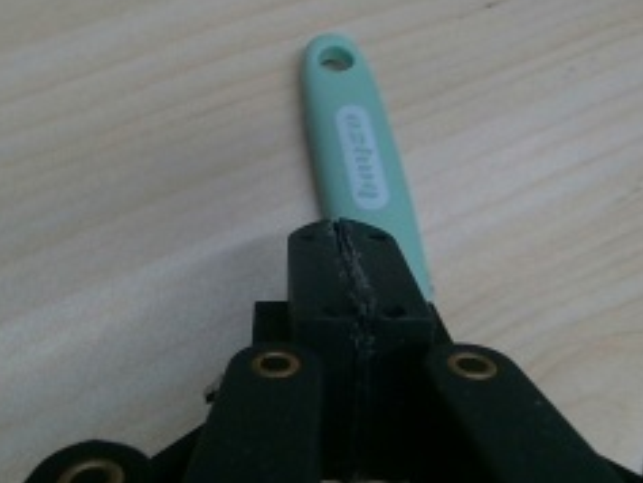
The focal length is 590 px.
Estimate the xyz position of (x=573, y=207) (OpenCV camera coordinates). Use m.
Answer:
(0.054, -0.007, 0.129)

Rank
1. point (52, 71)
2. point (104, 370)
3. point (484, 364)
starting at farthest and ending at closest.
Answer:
point (52, 71) > point (104, 370) > point (484, 364)

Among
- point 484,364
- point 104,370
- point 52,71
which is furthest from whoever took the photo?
point 52,71

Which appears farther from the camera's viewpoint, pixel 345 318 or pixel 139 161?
pixel 139 161

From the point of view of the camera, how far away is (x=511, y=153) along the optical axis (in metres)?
0.133

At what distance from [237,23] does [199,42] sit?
0.035 ft

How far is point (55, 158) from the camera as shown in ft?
0.398

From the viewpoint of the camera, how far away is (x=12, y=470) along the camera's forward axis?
97 millimetres

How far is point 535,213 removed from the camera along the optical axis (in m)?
0.128

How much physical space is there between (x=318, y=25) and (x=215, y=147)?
0.139 ft

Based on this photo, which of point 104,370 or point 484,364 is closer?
point 484,364

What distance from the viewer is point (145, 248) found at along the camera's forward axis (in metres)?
0.115

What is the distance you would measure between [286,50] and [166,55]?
2.8cm

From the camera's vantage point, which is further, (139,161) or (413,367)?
(139,161)

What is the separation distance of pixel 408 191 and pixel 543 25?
0.208 feet

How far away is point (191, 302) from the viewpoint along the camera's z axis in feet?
0.367

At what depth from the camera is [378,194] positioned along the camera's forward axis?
0.121 m

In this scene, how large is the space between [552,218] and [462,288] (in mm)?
27

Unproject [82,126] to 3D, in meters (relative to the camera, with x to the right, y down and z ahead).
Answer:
(-0.052, -0.025, 0.125)

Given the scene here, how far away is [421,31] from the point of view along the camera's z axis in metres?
0.145

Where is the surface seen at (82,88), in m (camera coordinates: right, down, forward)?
(-0.054, -0.035, 0.129)

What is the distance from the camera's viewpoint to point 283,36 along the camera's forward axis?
0.460 ft

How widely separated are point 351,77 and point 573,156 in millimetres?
53
